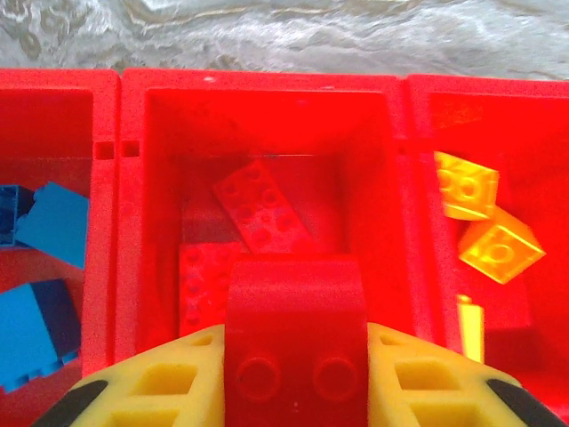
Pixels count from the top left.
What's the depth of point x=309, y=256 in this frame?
Somewhere near 8.4 centimetres.

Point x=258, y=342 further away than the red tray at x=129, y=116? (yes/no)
no

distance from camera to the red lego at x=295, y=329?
Somewhere near 7.2 centimetres.

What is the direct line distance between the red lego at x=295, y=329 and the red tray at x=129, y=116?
I'd say 10.9 centimetres.

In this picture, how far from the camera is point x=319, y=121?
The depth is 17.2 centimetres.

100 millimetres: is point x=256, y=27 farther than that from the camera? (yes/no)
yes

